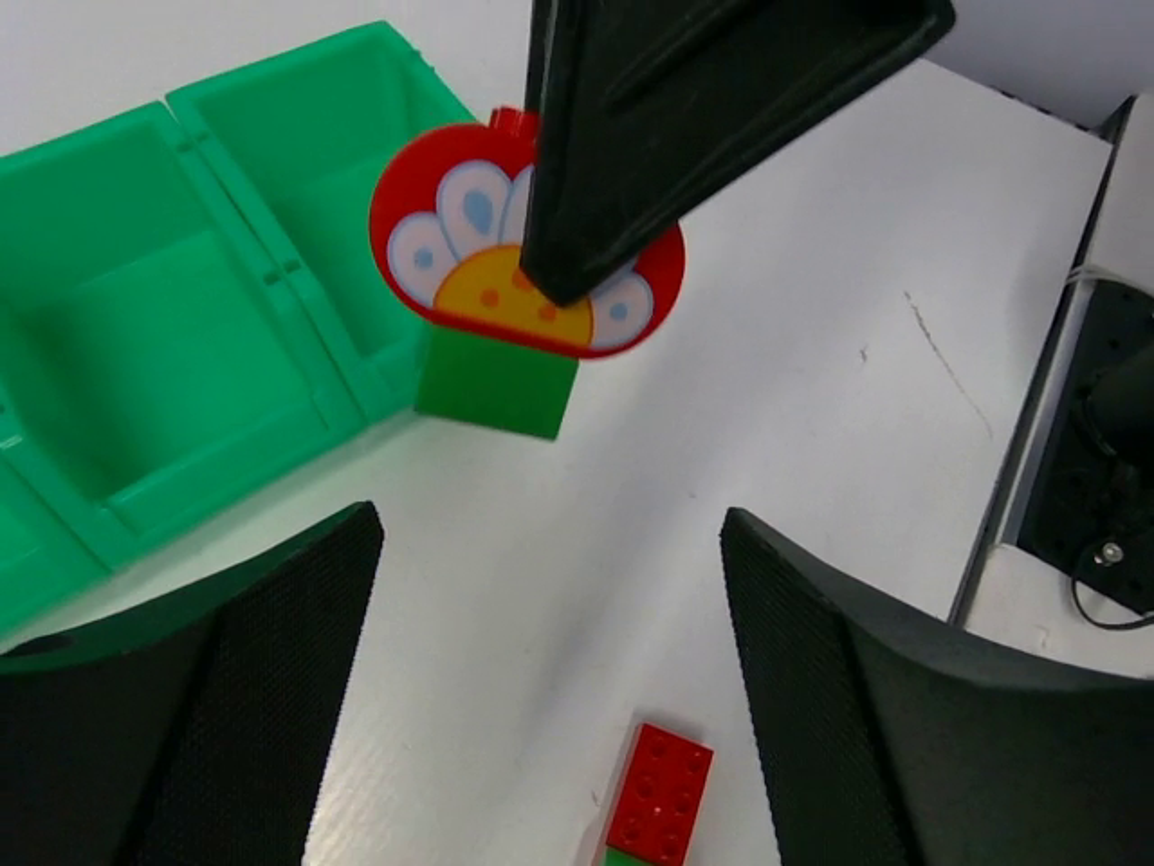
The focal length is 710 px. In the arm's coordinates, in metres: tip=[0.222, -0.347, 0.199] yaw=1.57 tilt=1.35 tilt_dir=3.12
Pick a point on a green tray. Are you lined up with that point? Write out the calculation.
Green tray: at (170, 379)
Going straight down, the gripper lands at: (532, 665)
Gap right in the picture ≈ -0.188 m
Gap up in the picture ≈ 0.132 m
Picture right, in the arm's axes = (cos(yaw), sin(yaw)) = (cos(1.57), sin(1.57)) = (0.001, 1.000)
Picture up, in the arm's axes = (-sin(yaw), cos(yaw)) = (-1.000, 0.001)
Move = gap right · picture right + gap up · picture up = -0.188 · (0.001, 1.000) + 0.132 · (-1.000, 0.001) = (-0.132, -0.188) m
Target = tip + move = (0.222, -0.347) + (-0.132, -0.188) = (0.090, -0.535) m
Length of the move = √((-0.132)² + (-0.188)²) = 0.230 m
Lined up (within 0.02 m)? 0.230 ≥ 0.02, so no
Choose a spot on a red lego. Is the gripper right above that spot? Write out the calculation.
Red lego: at (659, 801)
Going straight down, the gripper lands at: (532, 665)
Gap right in the picture ≈ 0.052 m
Gap up in the picture ≈ -0.054 m
Picture right, in the arm's axes = (cos(yaw), sin(yaw)) = (cos(1.57), sin(1.57)) = (0.001, 1.000)
Picture up, in the arm's axes = (-sin(yaw), cos(yaw)) = (-1.000, 0.001)
Move = gap right · picture right + gap up · picture up = 0.052 · (0.001, 1.000) + (-0.054) · (-1.000, 0.001) = (0.054, 0.052) m
Target = tip + move = (0.222, -0.347) + (0.054, 0.052) = (0.276, -0.295) m
Length of the move = √(0.054² + 0.052²) = 0.075 m
Lined up (within 0.02 m)? 0.075 ≥ 0.02, so no
